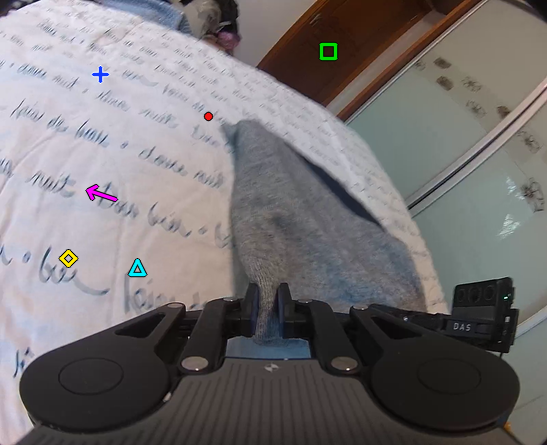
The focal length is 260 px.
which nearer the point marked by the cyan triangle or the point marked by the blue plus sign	point marked by the cyan triangle
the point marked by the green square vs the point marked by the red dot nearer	point marked by the red dot
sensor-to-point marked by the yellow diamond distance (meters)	0.125
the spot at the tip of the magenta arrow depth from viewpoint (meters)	0.157
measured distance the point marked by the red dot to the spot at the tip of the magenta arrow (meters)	0.207
